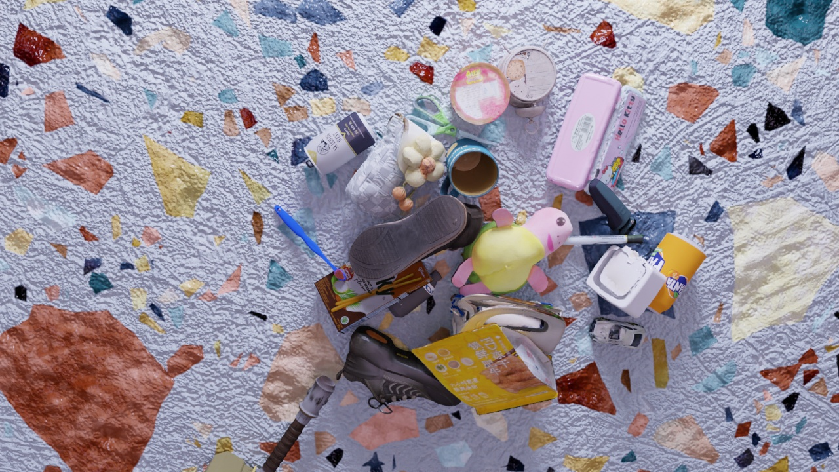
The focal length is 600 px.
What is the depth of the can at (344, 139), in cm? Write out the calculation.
Edge pixels: (309, 163), (368, 125)
True size ~ 11.9 cm
Size in pixels = sqrt((368 - 309)**2 + (163 - 125)**2) = 70 px
Depth = focal length * true size / size in pixels = 600 * 11.9 / 70 = 102.0 cm
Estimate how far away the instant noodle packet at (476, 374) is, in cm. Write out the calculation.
Edge pixels: (412, 350), (557, 395)
True size ~ 25.6 cm
Size in pixels = sqrt((557 - 412)**2 + (395 - 350)**2) = 152 px
Depth = focal length * true size / size in pixels = 600 * 25.6 / 152 = 101.1 cm
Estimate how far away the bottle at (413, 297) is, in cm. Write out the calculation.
Edge pixels: (394, 316), (442, 276)
True size ~ 11.2 cm
Size in pixels = sqrt((442 - 394)**2 + (316 - 276)**2) = 62 px
Depth = focal length * true size / size in pixels = 600 * 11.2 / 62 = 108.4 cm
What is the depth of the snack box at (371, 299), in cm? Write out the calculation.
Edge pixels: (330, 318), (423, 263)
True size ~ 19.1 cm
Size in pixels = sqrt((423 - 330)**2 + (318 - 263)**2) = 108 px
Depth = focal length * true size / size in pixels = 600 * 19.1 / 108 = 106.1 cm
